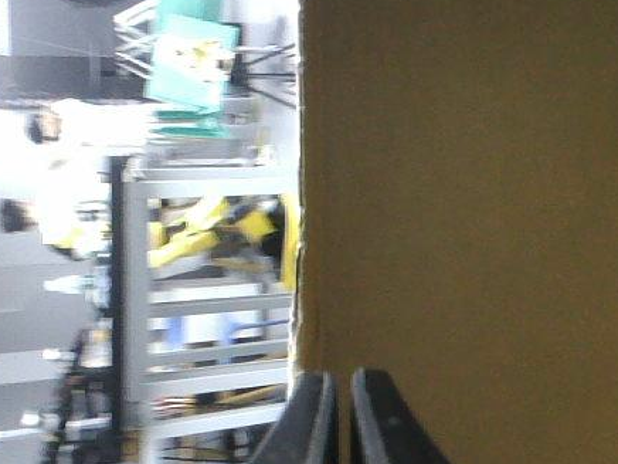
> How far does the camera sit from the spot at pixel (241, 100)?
roughly 13.1 feet
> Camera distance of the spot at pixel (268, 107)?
roughly 13.3 feet
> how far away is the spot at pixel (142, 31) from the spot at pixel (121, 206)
roughly 6.7 feet
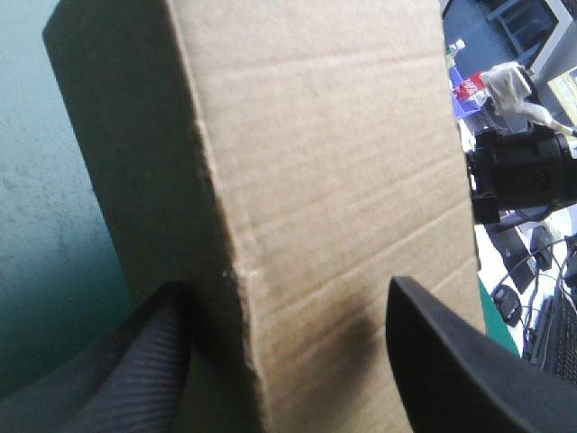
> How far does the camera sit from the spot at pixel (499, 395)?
roughly 0.2 feet
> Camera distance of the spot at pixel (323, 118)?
roughly 0.4 feet
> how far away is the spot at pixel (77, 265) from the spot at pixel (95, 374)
roughly 1.0 feet
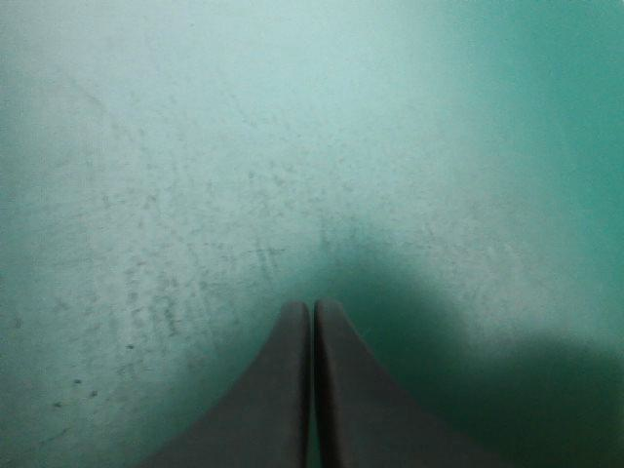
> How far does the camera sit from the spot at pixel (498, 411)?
roughly 1.1 feet
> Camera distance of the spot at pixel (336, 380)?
roughly 0.3 feet
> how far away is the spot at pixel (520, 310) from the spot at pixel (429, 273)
roughly 0.3 feet
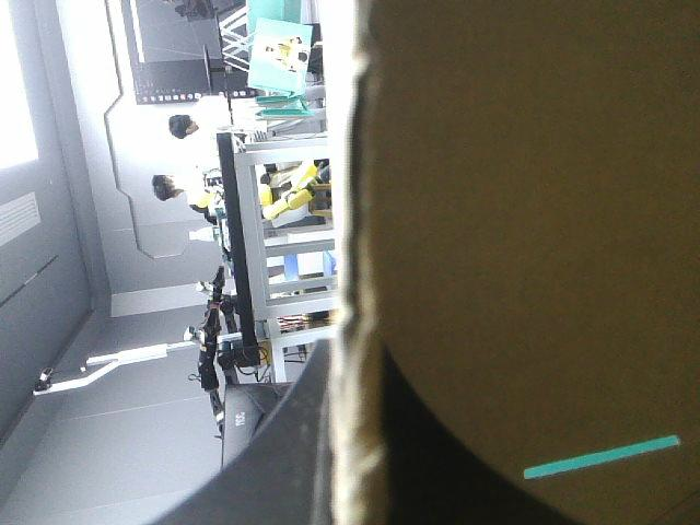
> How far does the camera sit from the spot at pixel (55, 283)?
roughly 13.8 feet
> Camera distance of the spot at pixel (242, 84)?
roughly 12.3 feet
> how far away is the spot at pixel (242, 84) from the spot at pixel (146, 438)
roughly 8.0 feet
